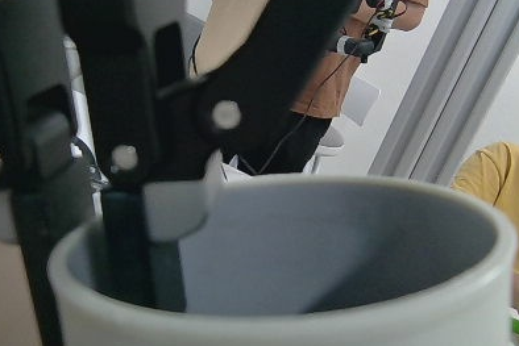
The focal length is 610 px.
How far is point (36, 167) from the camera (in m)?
0.109
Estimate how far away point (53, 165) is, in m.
0.113
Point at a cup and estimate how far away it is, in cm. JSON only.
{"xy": [340, 337], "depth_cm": 8.8}
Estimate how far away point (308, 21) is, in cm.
9.4
